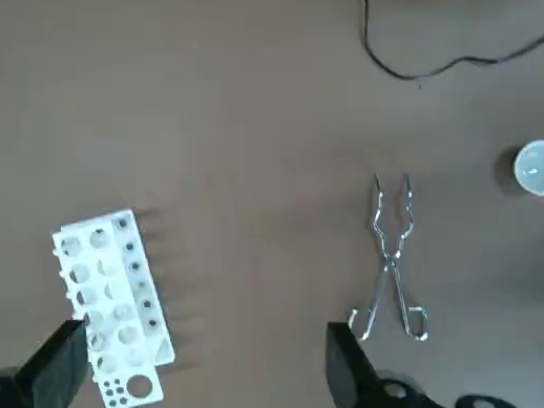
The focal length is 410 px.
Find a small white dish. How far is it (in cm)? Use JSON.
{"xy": [540, 158], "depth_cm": 51.2}
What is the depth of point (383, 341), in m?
0.565
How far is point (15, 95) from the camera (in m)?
0.542
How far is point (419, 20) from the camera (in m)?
0.518
